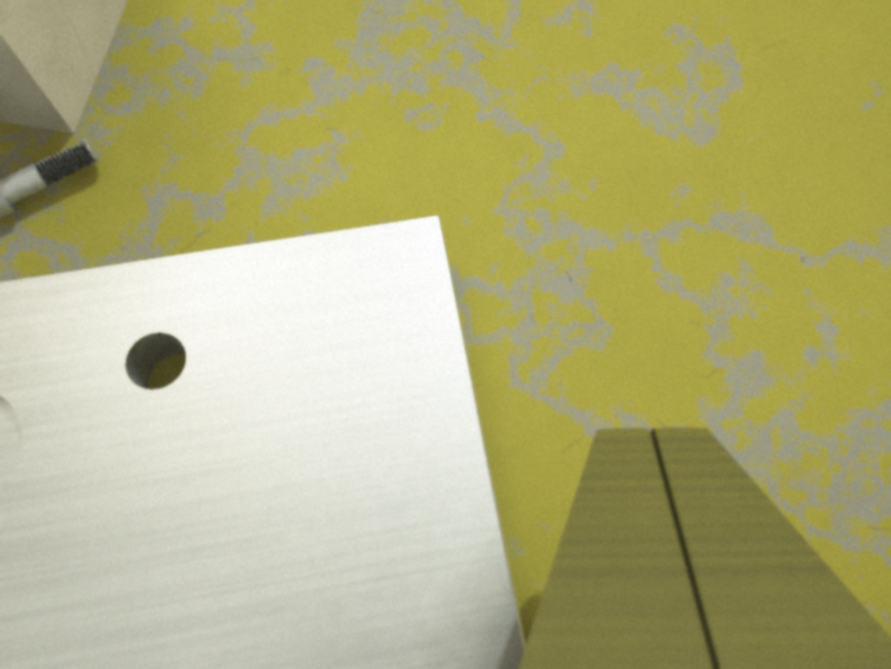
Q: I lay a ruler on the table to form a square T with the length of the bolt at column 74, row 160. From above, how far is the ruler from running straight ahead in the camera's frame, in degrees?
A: 33°.
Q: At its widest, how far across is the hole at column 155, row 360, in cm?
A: 1 cm.
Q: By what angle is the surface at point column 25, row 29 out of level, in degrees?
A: 90°.
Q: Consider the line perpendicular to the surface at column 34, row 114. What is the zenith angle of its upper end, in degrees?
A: 90°.
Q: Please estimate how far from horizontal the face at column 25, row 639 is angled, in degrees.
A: 0°.
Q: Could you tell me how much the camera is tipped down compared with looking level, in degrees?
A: 70°.
